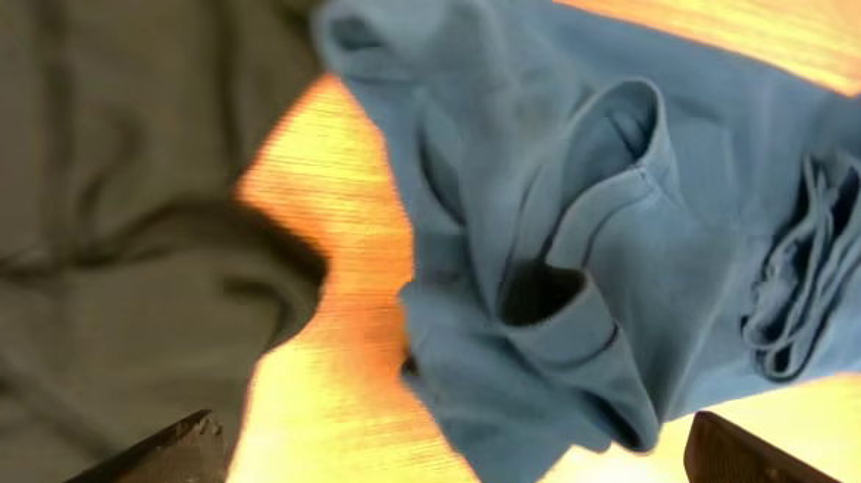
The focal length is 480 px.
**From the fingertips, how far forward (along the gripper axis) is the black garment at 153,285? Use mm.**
73 mm

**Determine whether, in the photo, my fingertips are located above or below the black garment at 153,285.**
Below

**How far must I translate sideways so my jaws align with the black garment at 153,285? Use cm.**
Left 10.5 cm

